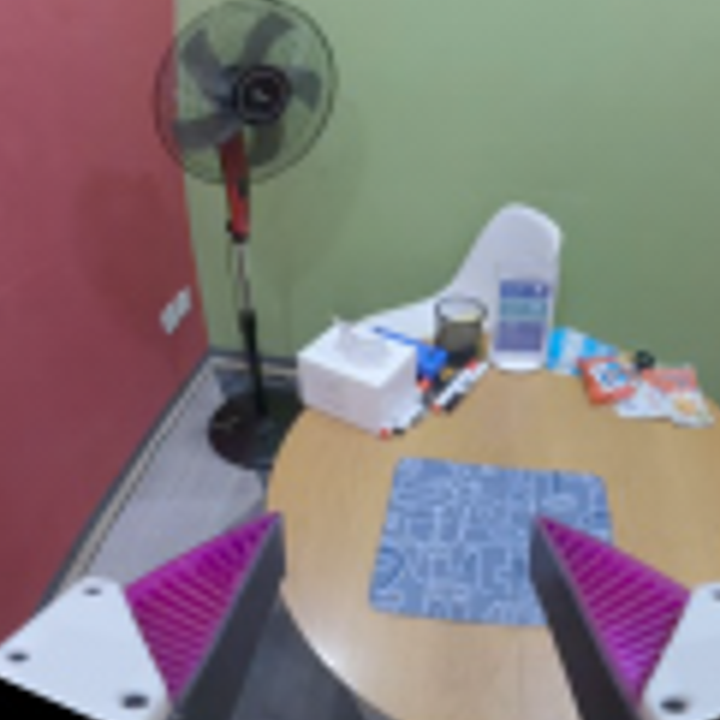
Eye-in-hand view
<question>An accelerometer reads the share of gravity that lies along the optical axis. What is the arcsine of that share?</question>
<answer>~36 degrees</answer>
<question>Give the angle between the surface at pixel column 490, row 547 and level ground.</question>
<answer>~0 degrees</answer>
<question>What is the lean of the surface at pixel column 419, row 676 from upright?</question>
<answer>~90 degrees</answer>
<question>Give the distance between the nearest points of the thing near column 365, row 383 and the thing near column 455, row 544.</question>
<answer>~7 centimeters</answer>
